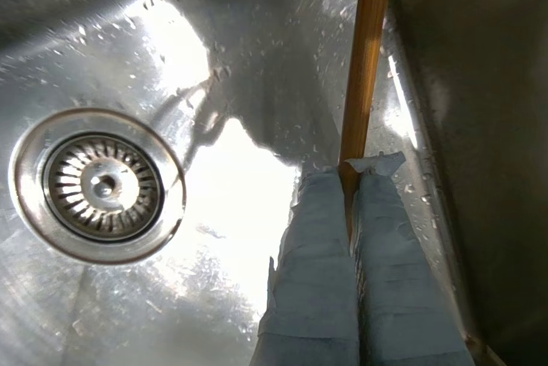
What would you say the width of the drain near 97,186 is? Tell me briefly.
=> 12.8cm
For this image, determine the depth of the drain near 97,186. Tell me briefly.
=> It's about 29.7cm away.
